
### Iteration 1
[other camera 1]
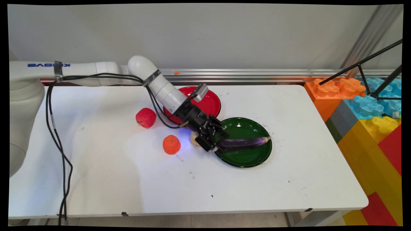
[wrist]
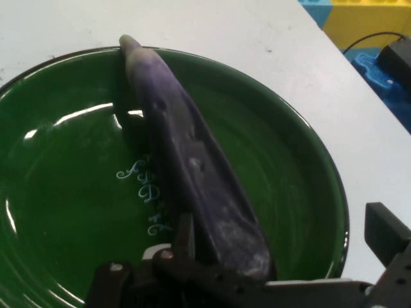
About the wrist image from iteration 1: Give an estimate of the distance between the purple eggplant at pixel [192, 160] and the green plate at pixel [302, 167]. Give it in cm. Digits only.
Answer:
8.7
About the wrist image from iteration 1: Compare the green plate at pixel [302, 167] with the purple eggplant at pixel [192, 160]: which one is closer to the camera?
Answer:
purple eggplant

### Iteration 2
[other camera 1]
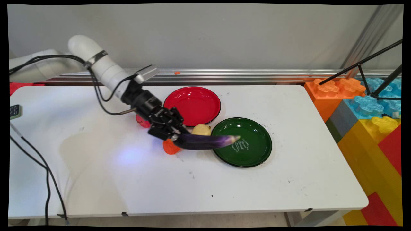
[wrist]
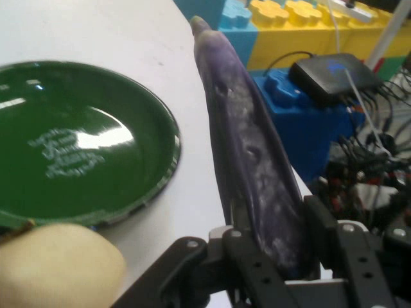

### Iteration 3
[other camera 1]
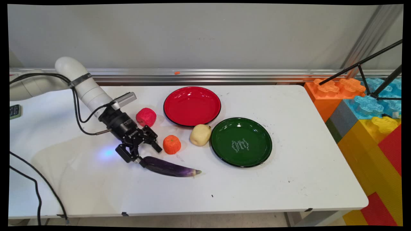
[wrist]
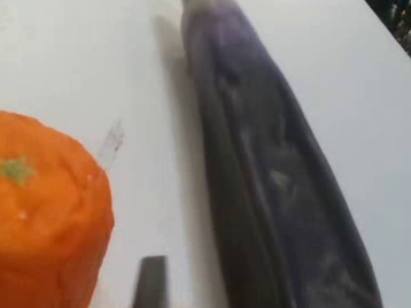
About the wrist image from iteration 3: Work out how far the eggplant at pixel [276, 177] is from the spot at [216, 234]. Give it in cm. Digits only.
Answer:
3.0
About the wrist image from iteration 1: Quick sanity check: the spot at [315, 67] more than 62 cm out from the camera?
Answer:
nope
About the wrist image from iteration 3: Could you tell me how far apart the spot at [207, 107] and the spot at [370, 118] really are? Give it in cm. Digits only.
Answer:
8.6
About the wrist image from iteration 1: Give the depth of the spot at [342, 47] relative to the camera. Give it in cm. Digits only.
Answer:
122.3
